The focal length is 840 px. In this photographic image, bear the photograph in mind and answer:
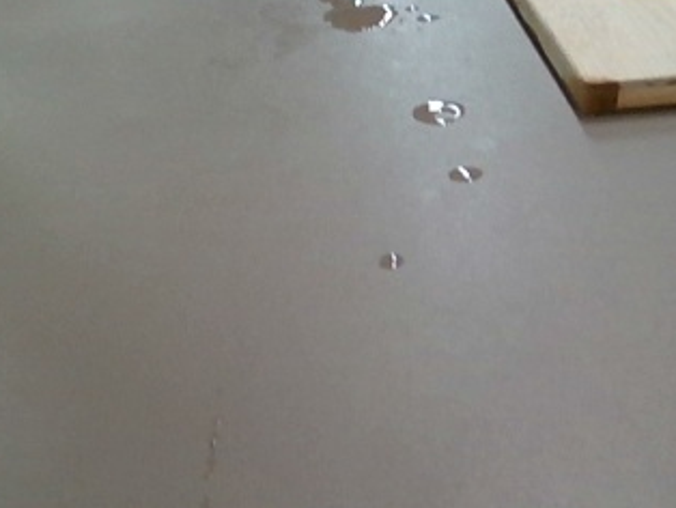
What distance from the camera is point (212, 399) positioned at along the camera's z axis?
10.38 inches

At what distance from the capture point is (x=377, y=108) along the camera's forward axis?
1.419 feet

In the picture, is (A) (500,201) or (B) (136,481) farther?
(A) (500,201)

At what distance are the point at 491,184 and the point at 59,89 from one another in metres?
0.270

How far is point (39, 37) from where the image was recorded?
1.883 feet

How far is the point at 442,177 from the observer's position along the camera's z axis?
0.367m

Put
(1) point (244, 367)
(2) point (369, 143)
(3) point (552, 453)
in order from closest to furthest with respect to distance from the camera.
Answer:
(3) point (552, 453), (1) point (244, 367), (2) point (369, 143)

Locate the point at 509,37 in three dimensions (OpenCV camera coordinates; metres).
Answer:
(0.099, -0.124, 0.493)

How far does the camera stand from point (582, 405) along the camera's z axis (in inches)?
9.59

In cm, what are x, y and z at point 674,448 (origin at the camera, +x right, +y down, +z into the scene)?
(9.5, 5.5, 22.5)

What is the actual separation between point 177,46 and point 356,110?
0.517ft

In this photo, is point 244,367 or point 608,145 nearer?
point 244,367

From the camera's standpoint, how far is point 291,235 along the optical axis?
34.1 cm

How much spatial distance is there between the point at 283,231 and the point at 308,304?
52 mm

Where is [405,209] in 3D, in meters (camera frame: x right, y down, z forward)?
(0.028, -0.018, 0.348)

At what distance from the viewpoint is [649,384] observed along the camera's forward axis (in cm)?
24.7

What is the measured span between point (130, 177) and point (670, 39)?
0.275 meters

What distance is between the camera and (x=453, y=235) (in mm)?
328

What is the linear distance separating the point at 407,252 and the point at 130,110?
0.683 feet

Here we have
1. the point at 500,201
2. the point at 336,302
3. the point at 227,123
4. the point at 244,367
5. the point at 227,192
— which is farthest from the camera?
the point at 227,123

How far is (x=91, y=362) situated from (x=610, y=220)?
0.660 feet

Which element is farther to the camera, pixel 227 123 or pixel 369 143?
pixel 227 123

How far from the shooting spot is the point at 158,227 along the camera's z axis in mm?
356
